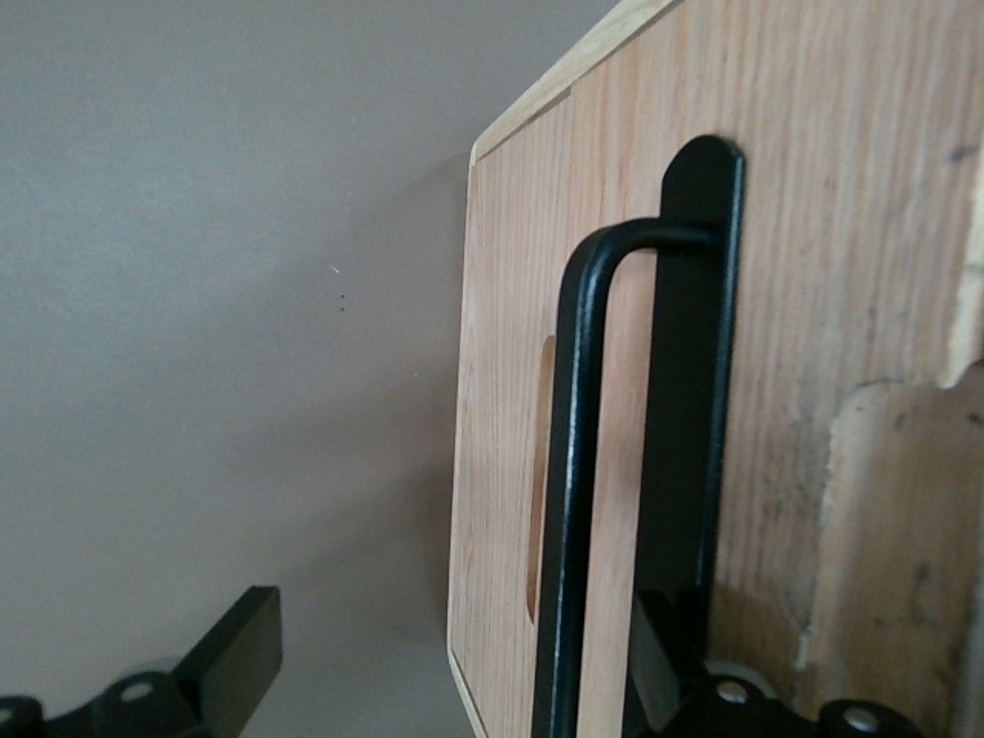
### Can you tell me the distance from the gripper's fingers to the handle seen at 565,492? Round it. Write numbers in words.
five centimetres

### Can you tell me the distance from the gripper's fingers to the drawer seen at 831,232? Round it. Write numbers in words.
twelve centimetres

